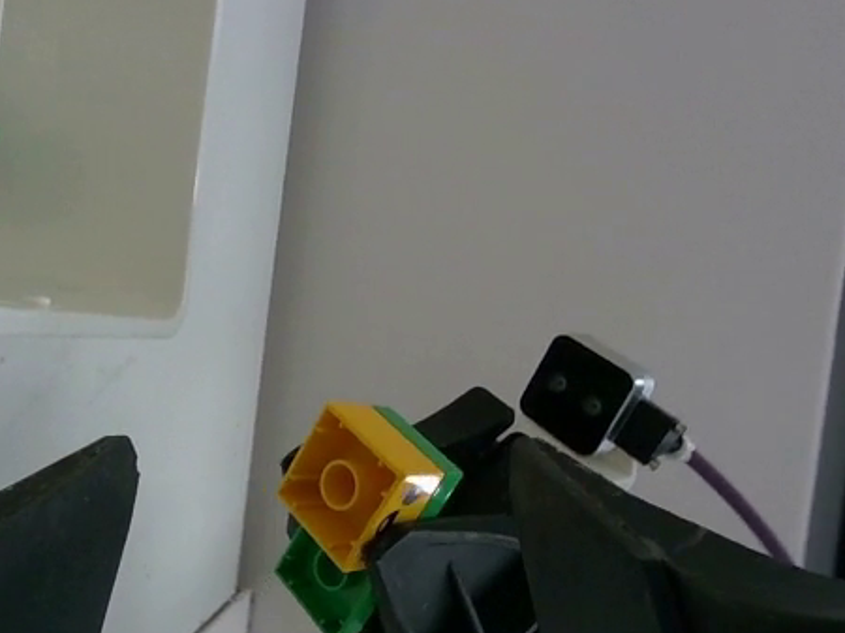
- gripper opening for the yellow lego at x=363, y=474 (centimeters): 4.0
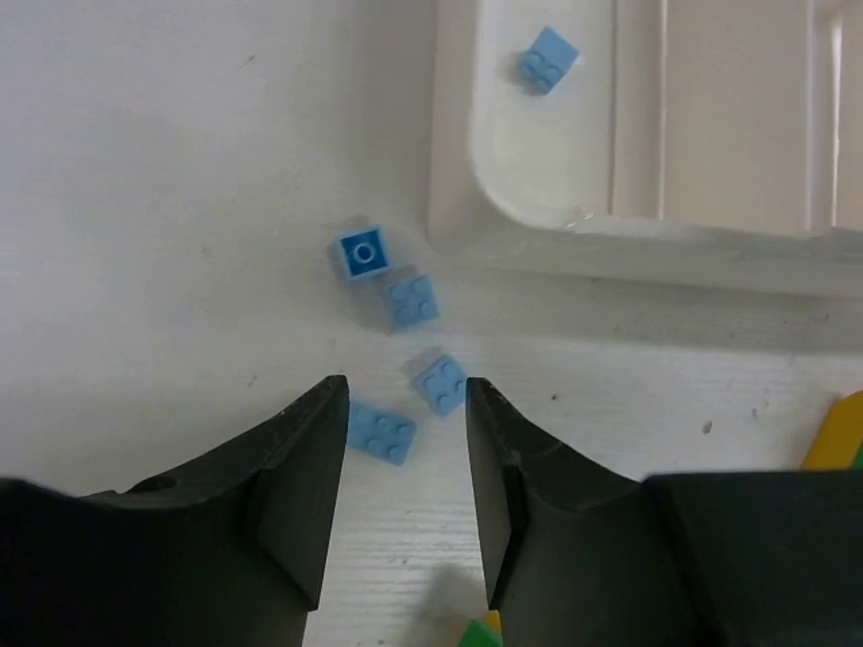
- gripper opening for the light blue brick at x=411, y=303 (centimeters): 1.6
